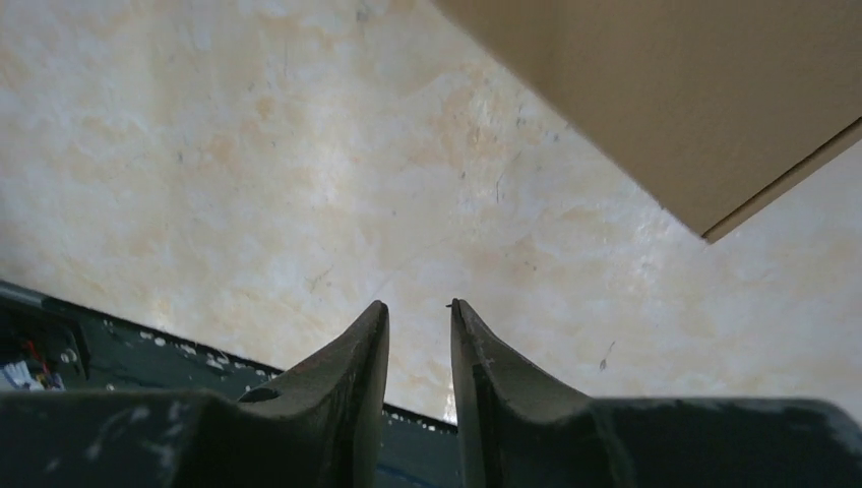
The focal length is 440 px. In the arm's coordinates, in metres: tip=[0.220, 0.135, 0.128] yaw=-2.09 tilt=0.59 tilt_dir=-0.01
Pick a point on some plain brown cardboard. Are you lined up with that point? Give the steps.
Plain brown cardboard: at (707, 88)
Where the gripper would land: (487, 212)
Error right in the image ≈ 0.087 m
Error up in the image ≈ 0.070 m
Image right, in the arm's axes = (cos(yaw), sin(yaw)) = (cos(-2.09), sin(-2.09)) = (-0.496, -0.868)
Image up, in the arm's axes = (-sin(yaw), cos(yaw)) = (0.868, -0.496)
Move = error right × image right + error up × image up = 0.087 × (-0.496, -0.868) + 0.070 × (0.868, -0.496) = (0.018, -0.110) m
Goal = tip + move = (0.220, 0.135) + (0.018, -0.110) = (0.238, 0.025) m
Distance to move = √(0.018² + (-0.110)²) = 0.111 m
Lined up (within 0.02 m)? 0.111 ≥ 0.02, so no
